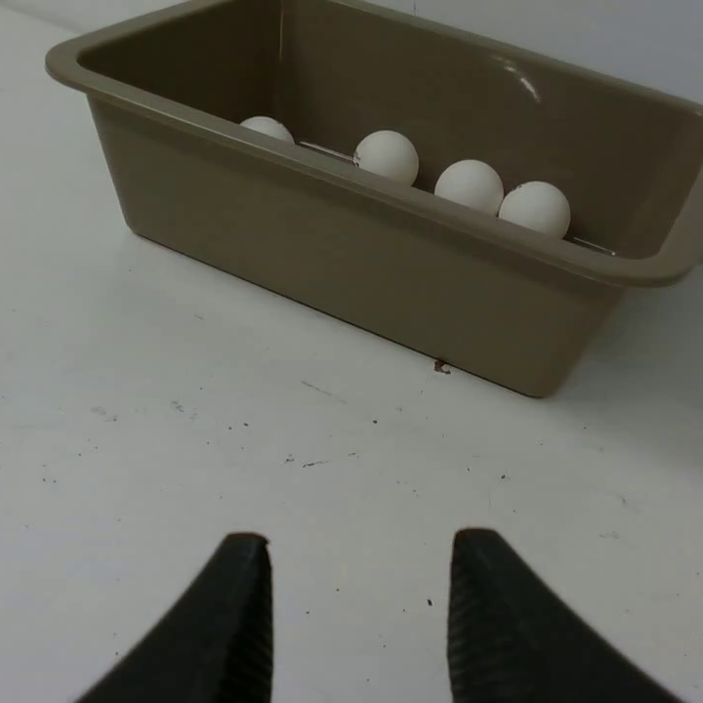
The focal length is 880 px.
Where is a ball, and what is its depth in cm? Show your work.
Location: (470, 184)
Opposite edges: (443, 173), (503, 194)
Size in pixels = √((503 − 443)² + (194 − 173)²) = 64 px
Physical size ≈ 3.6 cm
Depth = focal length × physical size ÷ size in pixels = 880 × 3.6 ÷ 64 = 49.5 cm
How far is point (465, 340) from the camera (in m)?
0.404
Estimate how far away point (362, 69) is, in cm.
56.1
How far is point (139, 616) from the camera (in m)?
0.293
